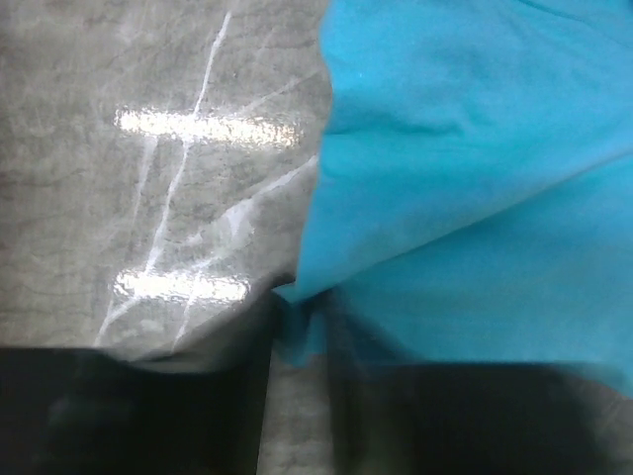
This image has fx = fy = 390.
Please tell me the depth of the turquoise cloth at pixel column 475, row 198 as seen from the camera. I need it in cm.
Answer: I'd estimate 14.1 cm.
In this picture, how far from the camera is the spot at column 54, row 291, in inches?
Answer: Maybe 6.0 in.
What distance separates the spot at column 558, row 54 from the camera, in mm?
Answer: Approximately 134 mm.
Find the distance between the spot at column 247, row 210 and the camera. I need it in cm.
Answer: That's 14.9 cm.
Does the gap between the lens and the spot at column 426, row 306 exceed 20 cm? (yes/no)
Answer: no
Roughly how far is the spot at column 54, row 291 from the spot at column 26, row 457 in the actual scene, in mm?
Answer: Best guess: 149 mm.
